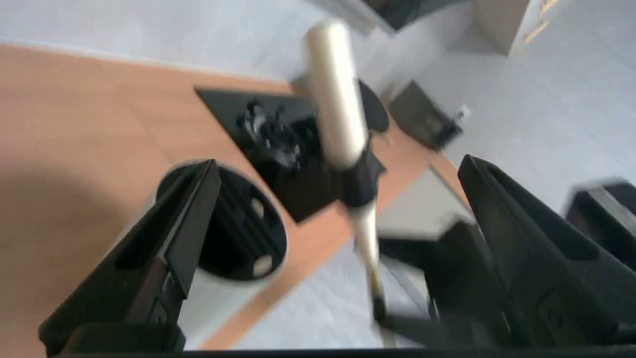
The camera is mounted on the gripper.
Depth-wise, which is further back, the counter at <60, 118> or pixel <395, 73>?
Pixel <395, 73>

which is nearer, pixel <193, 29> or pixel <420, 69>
Pixel <193, 29>

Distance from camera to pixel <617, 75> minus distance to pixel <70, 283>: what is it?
1.151m

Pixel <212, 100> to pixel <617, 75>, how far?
1.852m

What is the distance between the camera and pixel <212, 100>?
0.725m

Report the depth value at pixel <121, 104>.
0.549m

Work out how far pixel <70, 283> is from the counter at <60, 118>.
0.248m

